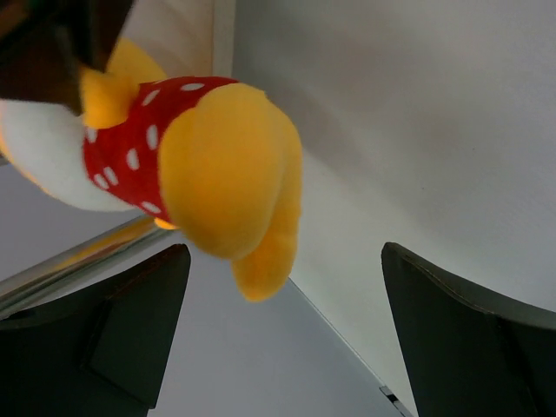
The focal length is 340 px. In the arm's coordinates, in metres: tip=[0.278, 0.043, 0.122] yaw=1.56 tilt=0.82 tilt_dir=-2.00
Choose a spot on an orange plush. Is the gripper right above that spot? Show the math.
Orange plush: at (200, 152)
Where the gripper would land: (284, 252)
Gap right in the image ≈ -0.002 m
Gap up in the image ≈ 0.057 m
Image right, in the arm's axes = (cos(yaw), sin(yaw)) = (cos(1.56), sin(1.56)) = (0.011, 1.000)
Image up, in the arm's axes = (-sin(yaw), cos(yaw)) = (-1.000, 0.011)
Move = gap right × image right + gap up × image up = -0.002 × (0.011, 1.000) + 0.057 × (-1.000, 0.011) = (-0.057, -0.001) m
Goal = tip + move = (0.278, 0.043) + (-0.057, -0.001) = (0.221, 0.042) m
Distance to move = √((-0.057)² + (-0.001)²) = 0.057 m
Lined up (within 0.02 m)? 0.057 ≥ 0.02, so no
